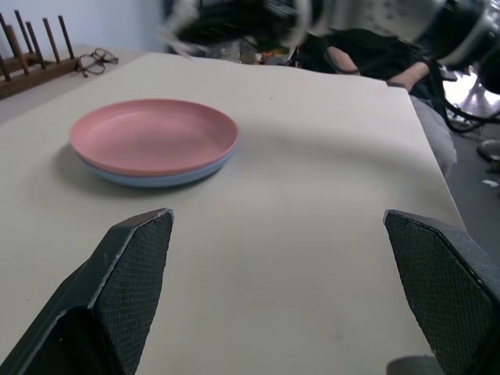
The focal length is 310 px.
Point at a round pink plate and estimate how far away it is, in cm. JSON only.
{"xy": [148, 137], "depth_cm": 39.1}
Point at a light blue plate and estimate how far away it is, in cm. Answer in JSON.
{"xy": [176, 180], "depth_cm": 30.2}
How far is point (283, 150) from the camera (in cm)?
39.4
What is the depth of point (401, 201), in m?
0.324
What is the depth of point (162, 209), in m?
0.098
